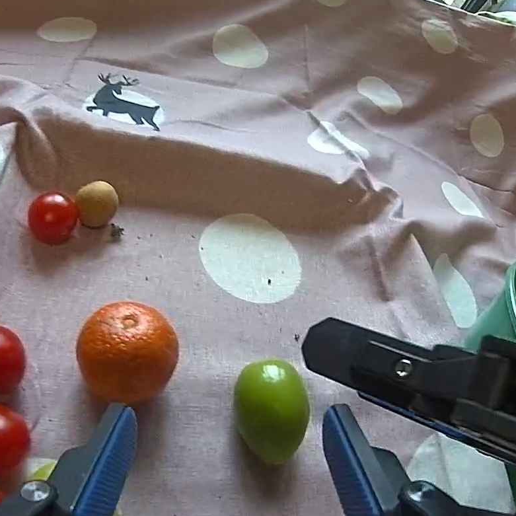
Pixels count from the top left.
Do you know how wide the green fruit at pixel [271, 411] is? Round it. 3 centimetres.
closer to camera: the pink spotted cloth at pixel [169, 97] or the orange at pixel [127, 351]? The orange.
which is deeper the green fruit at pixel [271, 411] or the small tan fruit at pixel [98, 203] The small tan fruit.
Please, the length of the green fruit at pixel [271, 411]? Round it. 5 centimetres.
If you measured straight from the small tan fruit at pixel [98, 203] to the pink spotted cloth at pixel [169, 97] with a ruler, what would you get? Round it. 17 centimetres.
